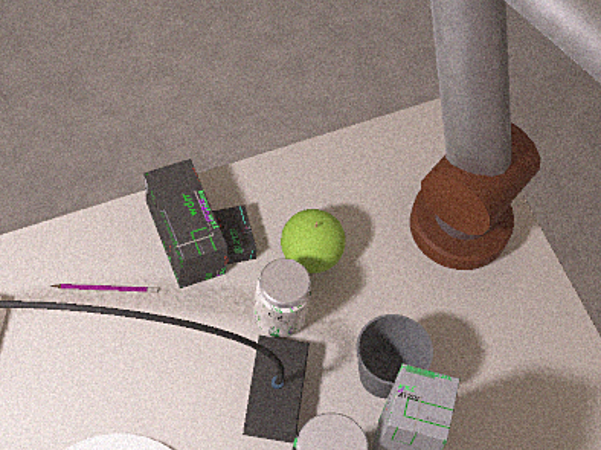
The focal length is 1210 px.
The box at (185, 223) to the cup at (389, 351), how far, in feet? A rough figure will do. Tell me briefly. Around 1 foot.
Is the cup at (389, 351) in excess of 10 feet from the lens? Nope
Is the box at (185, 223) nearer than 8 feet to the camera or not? Yep
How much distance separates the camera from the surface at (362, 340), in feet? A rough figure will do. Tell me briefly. Estimated at 5 feet.
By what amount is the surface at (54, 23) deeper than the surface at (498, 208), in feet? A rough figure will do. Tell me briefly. Around 4 feet deeper.
